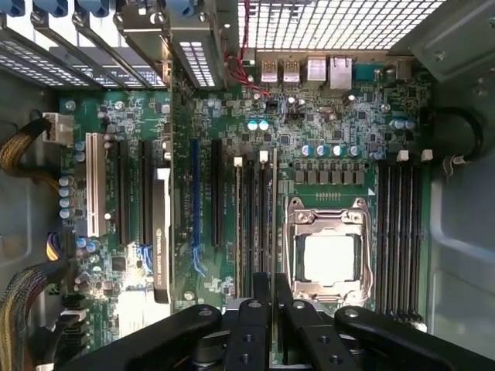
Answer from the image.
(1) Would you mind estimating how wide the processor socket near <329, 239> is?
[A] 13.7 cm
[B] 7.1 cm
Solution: [B]
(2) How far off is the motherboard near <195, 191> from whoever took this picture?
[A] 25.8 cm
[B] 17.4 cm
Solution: [A]
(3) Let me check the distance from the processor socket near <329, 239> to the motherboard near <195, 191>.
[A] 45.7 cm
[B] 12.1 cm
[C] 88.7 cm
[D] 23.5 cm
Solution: [B]
